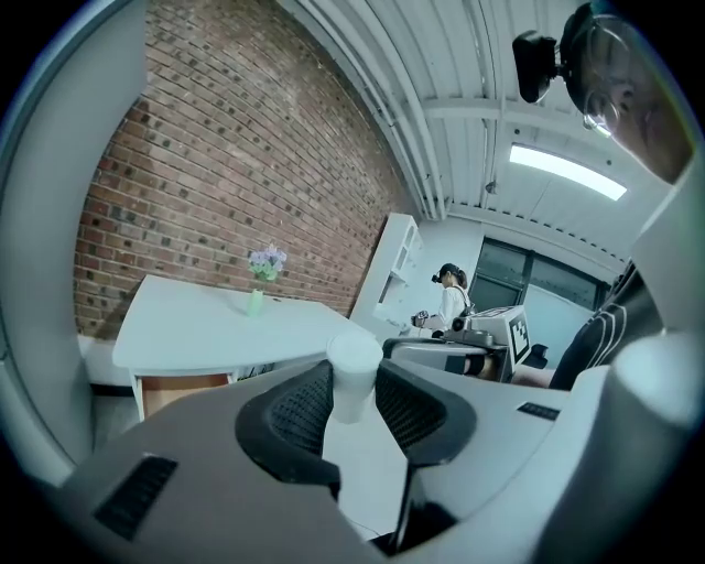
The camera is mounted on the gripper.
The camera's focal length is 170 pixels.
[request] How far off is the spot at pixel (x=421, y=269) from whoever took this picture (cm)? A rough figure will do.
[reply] 291 centimetres
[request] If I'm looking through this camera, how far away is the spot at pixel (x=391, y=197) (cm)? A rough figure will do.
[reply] 201 centimetres
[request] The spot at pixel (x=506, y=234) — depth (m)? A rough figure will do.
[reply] 2.32 metres
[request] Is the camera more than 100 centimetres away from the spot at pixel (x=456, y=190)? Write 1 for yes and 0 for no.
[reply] 1
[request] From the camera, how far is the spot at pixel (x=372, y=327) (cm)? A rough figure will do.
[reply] 180 centimetres
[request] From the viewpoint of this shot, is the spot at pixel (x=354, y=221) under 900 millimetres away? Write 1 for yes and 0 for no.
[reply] 0
